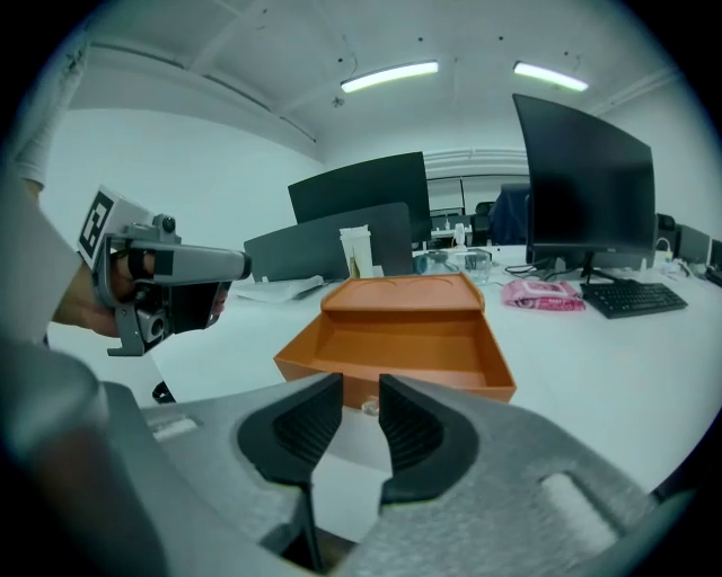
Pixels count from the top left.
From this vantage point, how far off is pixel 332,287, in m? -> 0.617 meters
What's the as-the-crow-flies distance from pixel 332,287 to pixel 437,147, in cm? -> 345.0 centimeters
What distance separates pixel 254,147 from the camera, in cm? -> 157.8 centimeters
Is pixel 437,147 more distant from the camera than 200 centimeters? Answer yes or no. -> Yes
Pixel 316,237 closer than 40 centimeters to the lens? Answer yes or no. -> No
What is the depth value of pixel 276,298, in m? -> 0.519 meters
